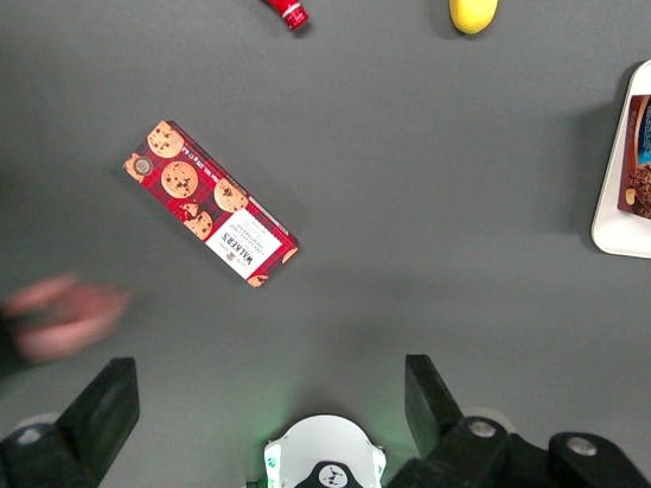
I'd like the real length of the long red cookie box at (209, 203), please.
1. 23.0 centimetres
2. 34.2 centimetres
1
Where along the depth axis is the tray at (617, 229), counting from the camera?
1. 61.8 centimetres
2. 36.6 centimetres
1
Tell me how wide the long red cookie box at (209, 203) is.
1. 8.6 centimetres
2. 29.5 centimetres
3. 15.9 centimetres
1
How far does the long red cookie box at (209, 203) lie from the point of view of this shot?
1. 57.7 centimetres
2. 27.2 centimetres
1
